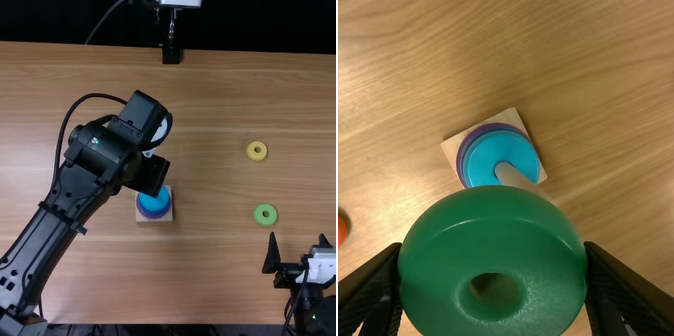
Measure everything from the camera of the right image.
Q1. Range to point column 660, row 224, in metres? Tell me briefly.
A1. Relative to the camera, point column 660, row 224 sits at a depth of 0.343 metres.

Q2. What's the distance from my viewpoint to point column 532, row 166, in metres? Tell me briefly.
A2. Point column 532, row 166 has a depth from the camera of 0.237 metres.

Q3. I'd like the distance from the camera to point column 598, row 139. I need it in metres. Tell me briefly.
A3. The camera is separated from point column 598, row 139 by 0.313 metres.

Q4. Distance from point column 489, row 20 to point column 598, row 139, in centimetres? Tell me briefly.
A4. The distance from point column 598, row 139 to point column 489, row 20 is 17.2 centimetres.

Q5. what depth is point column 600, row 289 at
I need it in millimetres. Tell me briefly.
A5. Measured from the camera, point column 600, row 289 is 67 millimetres away.

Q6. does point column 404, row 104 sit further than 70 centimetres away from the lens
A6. No.

